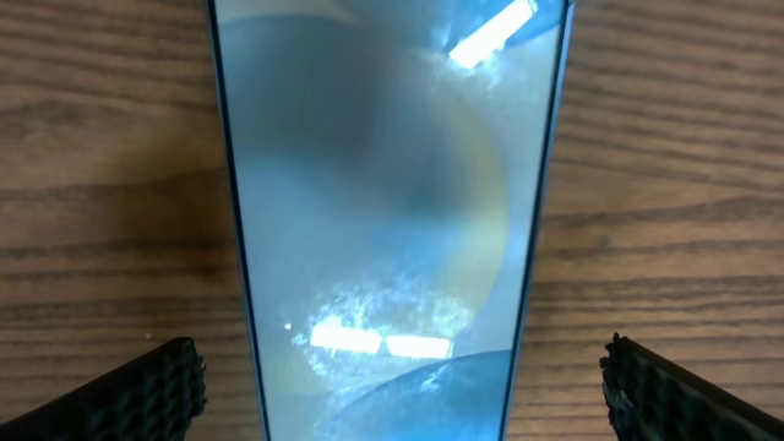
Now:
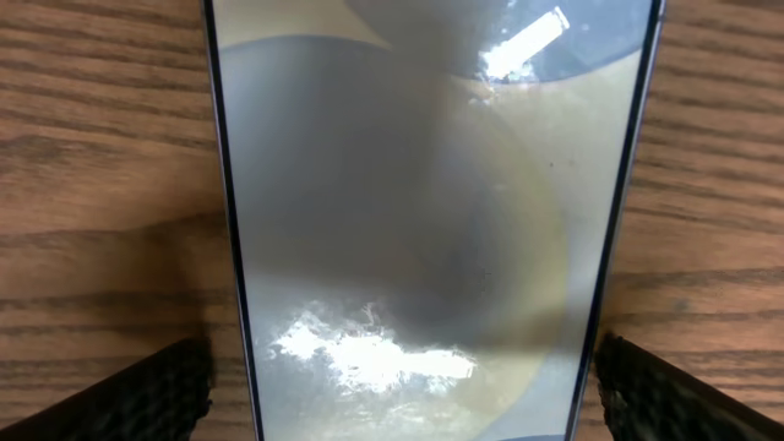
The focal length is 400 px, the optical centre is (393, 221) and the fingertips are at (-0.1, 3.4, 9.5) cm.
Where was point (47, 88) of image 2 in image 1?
[66, 59]
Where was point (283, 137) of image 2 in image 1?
[272, 101]
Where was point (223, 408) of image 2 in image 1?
[223, 342]
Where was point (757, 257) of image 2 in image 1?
[662, 200]
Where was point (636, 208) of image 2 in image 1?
[564, 160]
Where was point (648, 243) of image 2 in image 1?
[575, 189]
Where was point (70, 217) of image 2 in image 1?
[85, 173]
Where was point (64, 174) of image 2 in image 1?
[80, 135]
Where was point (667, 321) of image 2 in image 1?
[593, 255]
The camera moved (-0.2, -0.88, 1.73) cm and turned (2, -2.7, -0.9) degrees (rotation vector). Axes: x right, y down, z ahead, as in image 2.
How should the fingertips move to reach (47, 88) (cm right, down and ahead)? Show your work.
Match in image 1: (66, 59)
Lens distortion: small
With the camera's turn undone = (66, 59) rotated by (-2, 2.7, 0.9) degrees = (103, 76)
Shift in x = 103 - 47 = 56 px
Pixels from centre = 103 - 393 = -290 px
Depth = (focal length * move right - pixels from centre * move ahead) / shift = (400 * (-0.2) - (-290) * 1.73) / 56 = (-80 - (-501.7)) / 56 = 421.7 / 56 = 7.5 cm
Right of the camera = (x - centre x) * depth / focal length = (47 - 393) * 7.5 / 400 = -6.5 cm
Down from the camera = (y - centre y) * depth / focal length = (88 - 221) * 7.5 / 400 = -2.5 cm
Offset = (right, down, depth) - fingertips = (-6.5, -2.5, 7.5) - (-0.1, 3.4, 9.5) = (-6.4, -5.9, -2.0) cm
Between the fingers? no
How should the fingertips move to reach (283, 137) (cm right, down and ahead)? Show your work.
Match in image 1: (272, 101)
Lens distortion: small
With the camera's turn undone = (272, 101) rotated by (-2, 2.7, 0.9) degrees = (295, 116)
Shift in y = 116 - 137 = -21 px
Pixels from centre = 116 - 221 = -105 px
Depth = (focal length * move down - pixels from centre * move ahead) / shift = (400 * (-0.88) - (-105) * 1.73) / (-21) = (-352 - (-181.65)) / (-21) = -170.35 / (-21) = 8.1 cm
Right of the camera = (x - centre x) * depth / focal length = (283 - 393) * 8.1 / 400 = -2.2 cm
Down from the camera = (y - centre y) * depth / focal length = (137 - 221) * 8.1 / 400 = -1.7 cm
Offset = (right, down, depth) - fingertips = (-2.2, -1.7, 8.1) - (-0.1, 3.4, 9.5) = (-2.1, -5.1, -1.4) cm
Between the fingers? no
